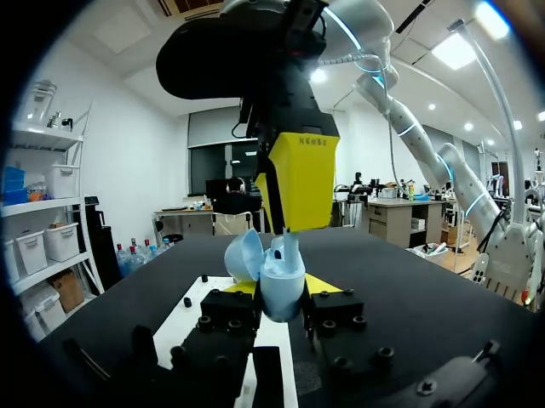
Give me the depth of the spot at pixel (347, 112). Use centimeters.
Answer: 282.2
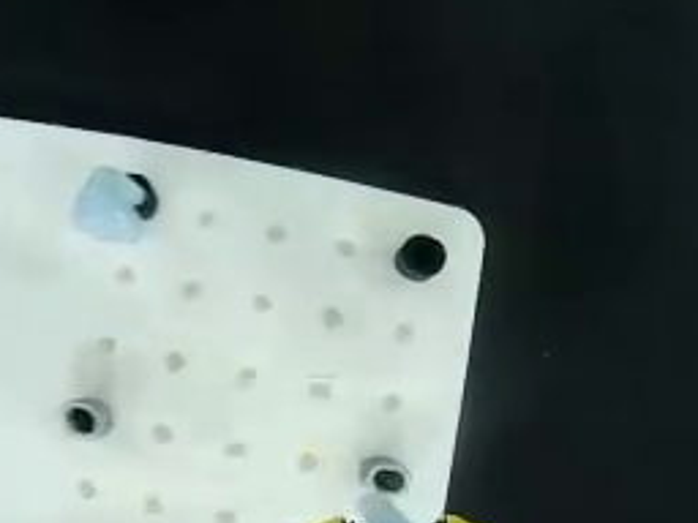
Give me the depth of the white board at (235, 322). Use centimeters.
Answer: 15.1
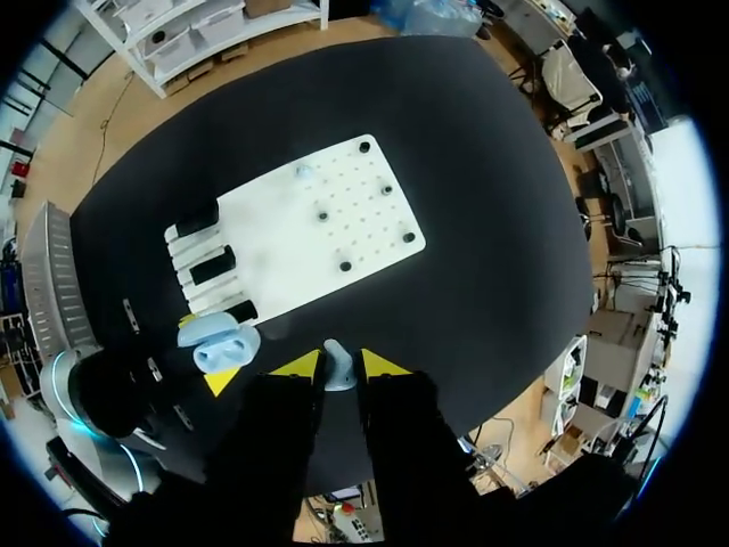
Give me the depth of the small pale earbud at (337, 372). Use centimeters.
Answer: 9.8
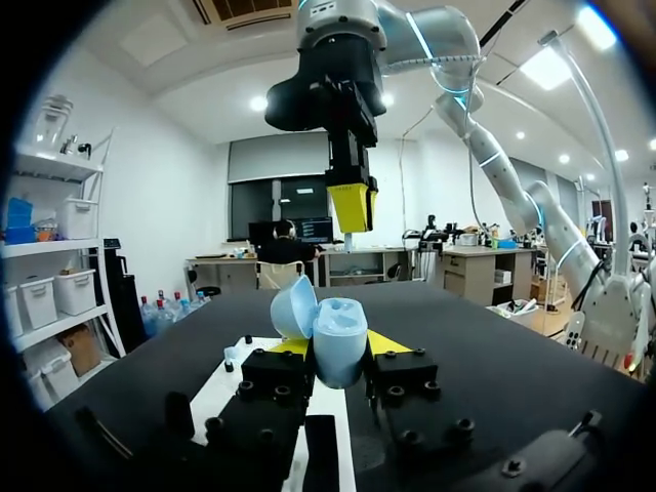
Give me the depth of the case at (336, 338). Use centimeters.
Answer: 8.6
